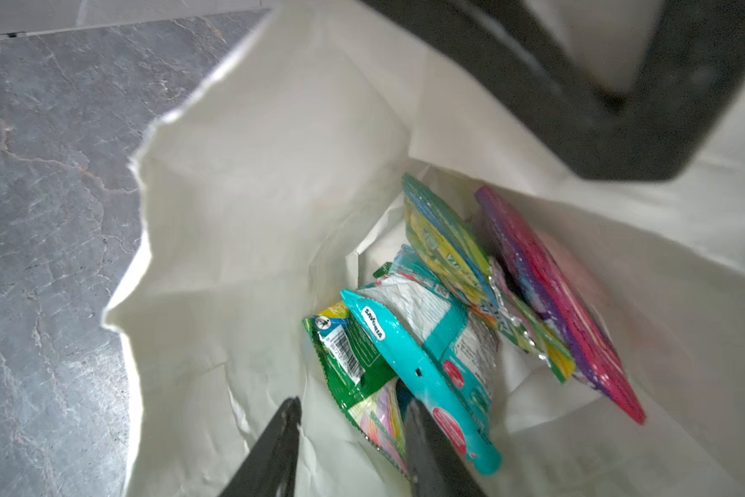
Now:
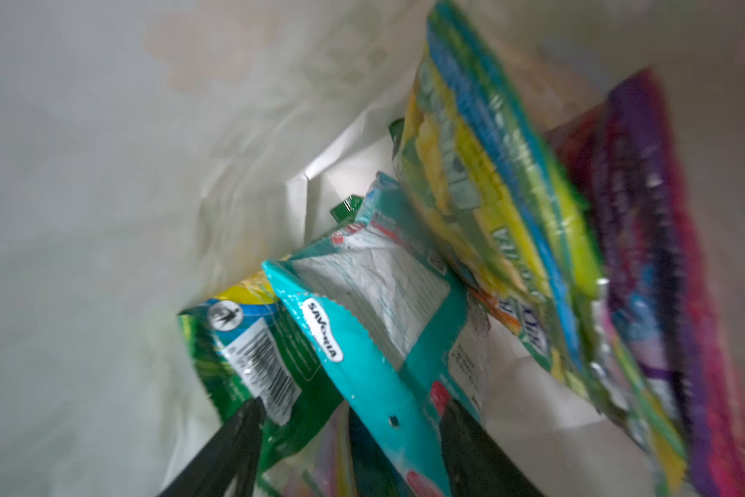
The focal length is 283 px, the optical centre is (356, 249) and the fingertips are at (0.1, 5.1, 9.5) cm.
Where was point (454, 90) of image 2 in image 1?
[414, 202]
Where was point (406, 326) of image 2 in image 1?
[422, 325]
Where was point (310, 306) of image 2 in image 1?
[366, 311]
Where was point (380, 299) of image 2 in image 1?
[404, 309]
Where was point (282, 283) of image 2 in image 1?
[350, 301]
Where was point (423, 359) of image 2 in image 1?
[436, 343]
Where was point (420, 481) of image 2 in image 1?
[438, 414]
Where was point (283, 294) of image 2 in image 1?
[351, 307]
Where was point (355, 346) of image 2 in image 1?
[391, 328]
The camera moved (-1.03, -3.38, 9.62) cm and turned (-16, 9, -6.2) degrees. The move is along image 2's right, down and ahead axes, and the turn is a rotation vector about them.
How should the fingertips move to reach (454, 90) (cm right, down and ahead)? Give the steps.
Match in image 1: (414, 202)
Lens distortion: small
Without the rotation = (414, 202) rotated by (16, -9, 6.2) degrees = (381, 121)
Shift in x = 381 - 454 = -73 px
Pixels from centre = 381 - 356 = 25 px
Depth = (focal length * move right - pixels from centre * move ahead) / shift = (283 * (-1.03) - 25 * 9.62) / (-73) = (-291.49 - 240.5) / (-73) = -531.99 / (-73) = 7.3 cm
Right of the camera ≈ 2.5 cm
Down from the camera ≈ -3.8 cm
Offset = (right, down, depth) - fingertips = (2.5, -3.8, 7.3) - (0.1, 5.1, 9.5) = (2.4, -8.9, -2.2) cm
Between the fingers? no
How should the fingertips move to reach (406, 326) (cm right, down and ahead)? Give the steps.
Match in image 1: (422, 325)
Lens distortion: small
Without the rotation = (422, 325) rotated by (16, -9, 6.2) degrees = (371, 247)
Shift in y = 247 - 326 = -79 px
Pixels from centre = 247 - 249 = -2 px
Depth = (focal length * move down - pixels from centre * move ahead) / shift = (283 * (-3.38) - (-2) * 9.62) / (-79) = (-956.54 - (-19.24)) / (-79) = -937.3 / (-79) = 11.9 cm
Right of the camera ≈ 2.1 cm
Down from the camera ≈ 3.0 cm
Offset = (right, down, depth) - fingertips = (2.1, 3.0, 11.9) - (0.1, 5.1, 9.5) = (2.0, -2.1, 2.4) cm
Between the fingers? no
